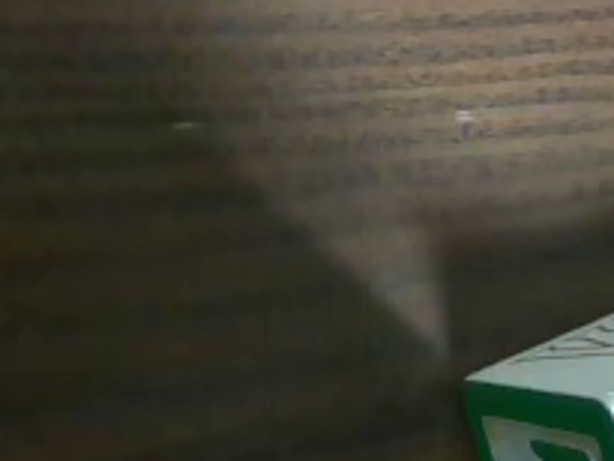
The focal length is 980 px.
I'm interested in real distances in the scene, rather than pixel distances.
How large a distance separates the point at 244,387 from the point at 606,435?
0.121ft

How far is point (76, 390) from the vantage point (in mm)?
96

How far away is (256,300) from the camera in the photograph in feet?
0.334

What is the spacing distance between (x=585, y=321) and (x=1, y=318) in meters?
0.062

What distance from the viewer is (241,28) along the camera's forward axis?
103mm

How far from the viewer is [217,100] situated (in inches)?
4.00

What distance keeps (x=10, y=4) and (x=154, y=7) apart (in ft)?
0.040

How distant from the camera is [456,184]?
0.360 feet

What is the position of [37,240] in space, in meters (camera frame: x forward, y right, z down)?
(0.096, -0.023, 0.001)

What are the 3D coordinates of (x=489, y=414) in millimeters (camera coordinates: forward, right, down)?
(102, 19, 20)

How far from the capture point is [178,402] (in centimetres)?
9.9

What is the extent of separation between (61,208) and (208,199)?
0.51 inches

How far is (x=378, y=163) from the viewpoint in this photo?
107 millimetres

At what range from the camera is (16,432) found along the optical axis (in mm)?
94

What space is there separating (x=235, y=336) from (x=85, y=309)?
14 millimetres

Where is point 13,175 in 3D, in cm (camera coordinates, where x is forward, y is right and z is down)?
(9.6, -2.5, -0.5)

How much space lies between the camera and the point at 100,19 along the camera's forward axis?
3.89 inches
